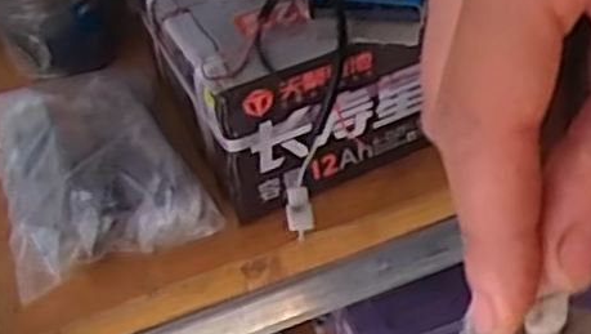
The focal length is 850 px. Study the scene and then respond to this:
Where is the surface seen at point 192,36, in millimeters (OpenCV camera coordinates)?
(-73, -92, 604)

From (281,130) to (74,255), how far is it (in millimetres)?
167

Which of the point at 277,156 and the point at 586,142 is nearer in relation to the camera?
the point at 586,142

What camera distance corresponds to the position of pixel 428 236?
65.4cm

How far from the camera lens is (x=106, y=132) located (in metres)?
0.637

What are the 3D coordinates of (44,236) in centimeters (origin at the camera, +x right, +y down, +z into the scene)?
(-17.3, 4.8, 59.4)

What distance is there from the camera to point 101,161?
604 mm

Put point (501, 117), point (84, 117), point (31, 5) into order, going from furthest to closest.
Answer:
point (31, 5) → point (84, 117) → point (501, 117)

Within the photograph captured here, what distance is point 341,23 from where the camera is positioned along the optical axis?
0.586m

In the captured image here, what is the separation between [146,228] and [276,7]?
0.605ft

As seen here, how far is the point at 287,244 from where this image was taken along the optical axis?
62.0 centimetres

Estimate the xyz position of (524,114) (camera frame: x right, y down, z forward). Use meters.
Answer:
(0.045, -0.010, 0.166)

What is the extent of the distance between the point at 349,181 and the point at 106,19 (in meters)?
0.281

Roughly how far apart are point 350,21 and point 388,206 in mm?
148

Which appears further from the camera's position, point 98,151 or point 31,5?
point 31,5

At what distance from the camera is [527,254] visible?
17.3 centimetres

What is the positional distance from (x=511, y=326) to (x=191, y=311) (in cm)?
45.4

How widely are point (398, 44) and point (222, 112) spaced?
132mm

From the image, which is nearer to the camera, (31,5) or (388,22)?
(388,22)

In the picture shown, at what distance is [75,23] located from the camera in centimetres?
76.4

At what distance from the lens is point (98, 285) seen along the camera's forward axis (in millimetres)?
612

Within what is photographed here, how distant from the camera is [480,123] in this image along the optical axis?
167mm

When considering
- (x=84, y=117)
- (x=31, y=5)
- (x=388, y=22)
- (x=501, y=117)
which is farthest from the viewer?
(x=31, y=5)
